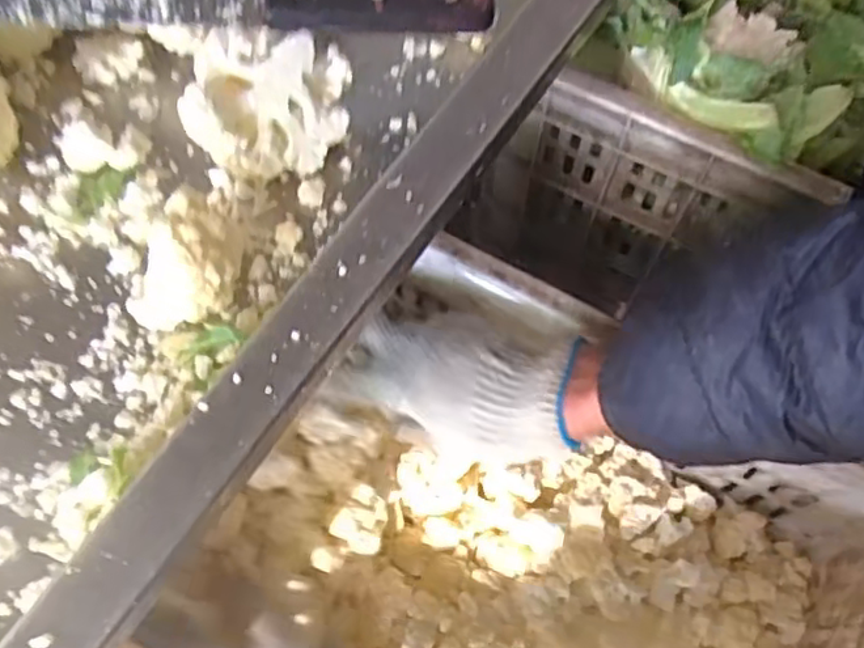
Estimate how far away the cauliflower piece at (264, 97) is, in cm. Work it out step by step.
Endpoints: (177, 111), (348, 111)
Physical span ≈ 7.5 cm
Span in pixels = 348 - 177 = 171 px
Focal length ≈ 790 px
Depth = focal length * physical span / span in pixels = 790 * 7.5 / 171 = 34.6 cm
